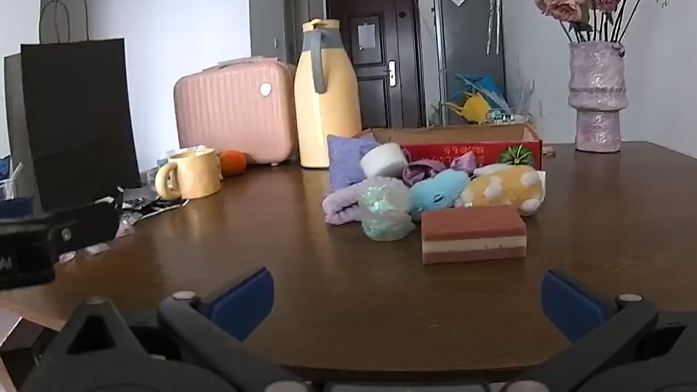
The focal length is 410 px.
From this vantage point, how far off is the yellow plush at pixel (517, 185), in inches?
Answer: 18.4in
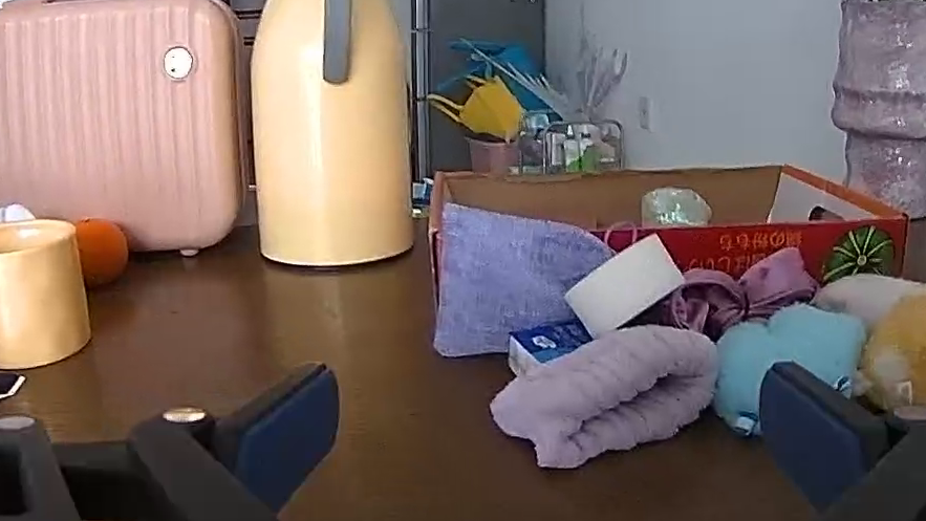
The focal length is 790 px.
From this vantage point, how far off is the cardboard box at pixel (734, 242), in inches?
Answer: 19.6in
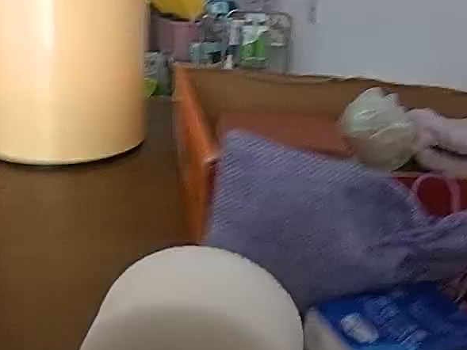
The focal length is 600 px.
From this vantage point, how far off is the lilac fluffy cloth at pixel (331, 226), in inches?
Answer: 9.9in
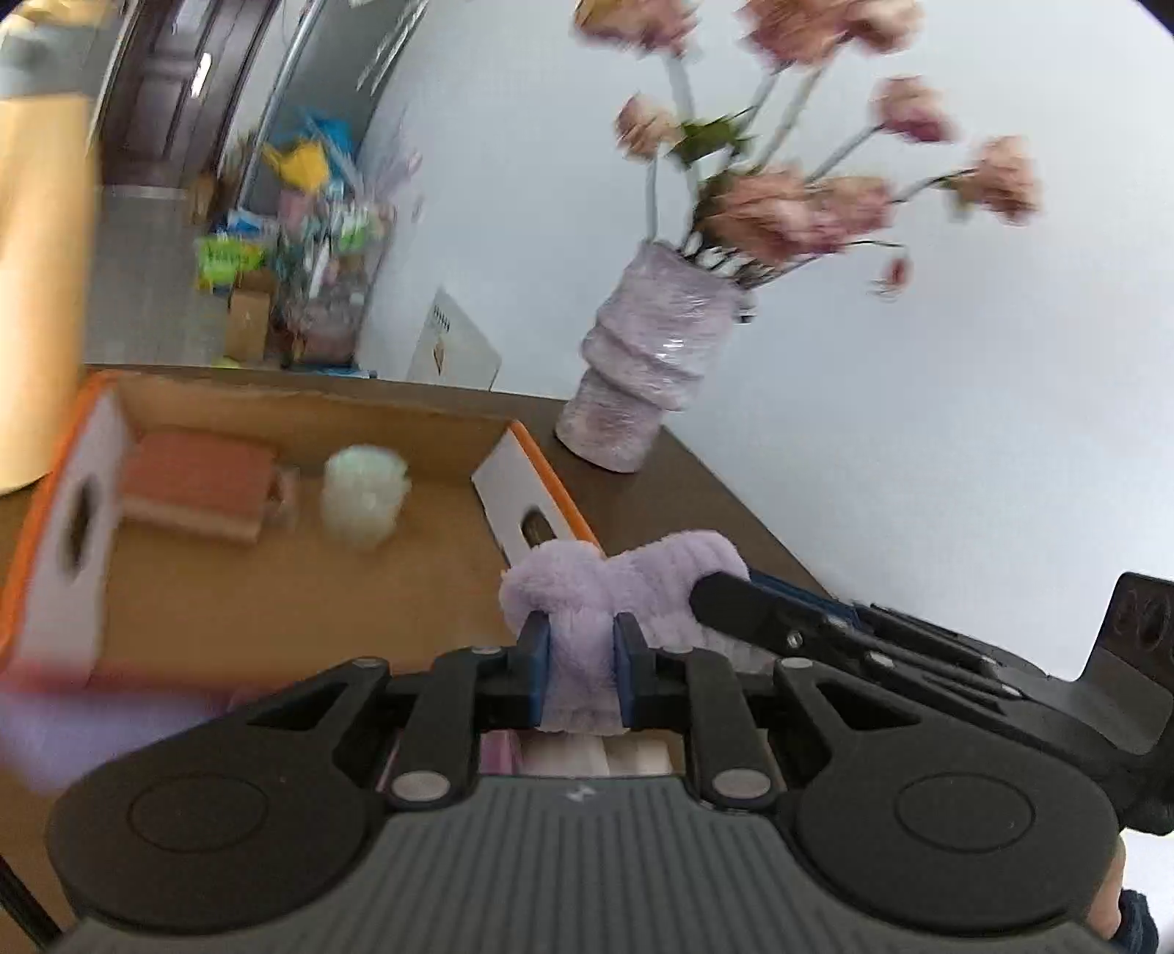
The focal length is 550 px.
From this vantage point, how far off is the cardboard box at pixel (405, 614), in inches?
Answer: 12.8in
